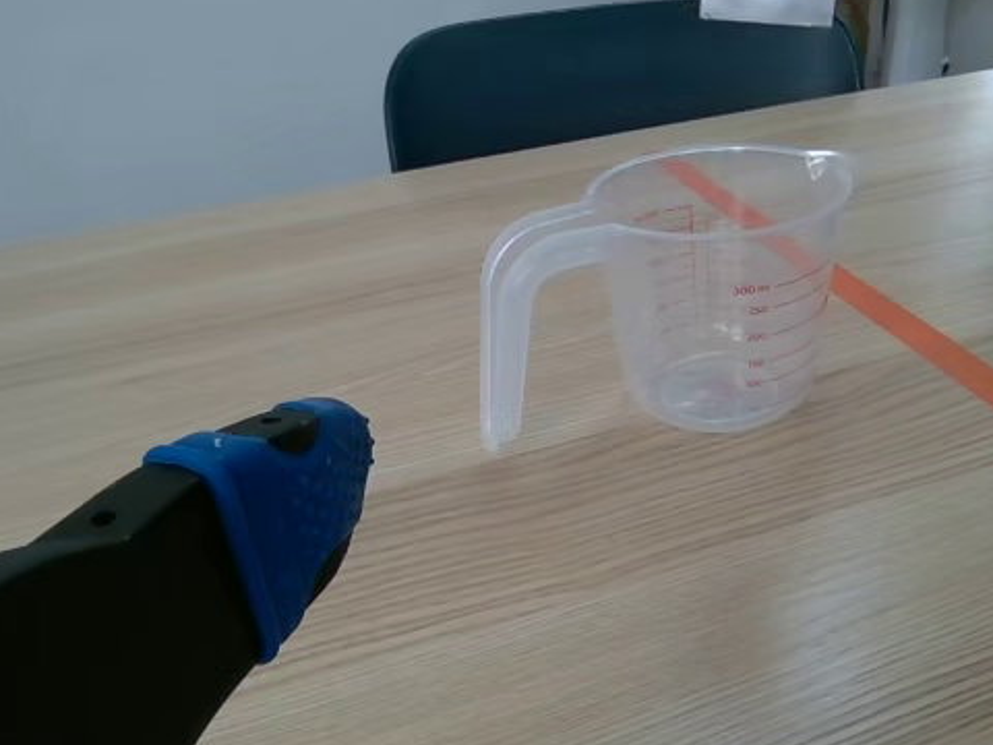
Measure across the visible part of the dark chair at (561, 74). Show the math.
Real size ≈ 42.8 cm
Edges: (386, 105), (844, 25)
Size in pixels = √((844 - 386)² + (105 - 25)²) = 465 px
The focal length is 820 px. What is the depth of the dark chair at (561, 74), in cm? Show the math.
Depth = focal length · real size / size in pixels = 820 · 42.8 / 465 = 75.5 cm
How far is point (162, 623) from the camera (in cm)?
7.6
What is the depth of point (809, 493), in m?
0.286
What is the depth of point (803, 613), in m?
0.241
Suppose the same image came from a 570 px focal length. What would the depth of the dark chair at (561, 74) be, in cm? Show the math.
Depth = focal length · real size / size in pixels = 570 · 42.8 / 465 = 52.5 cm
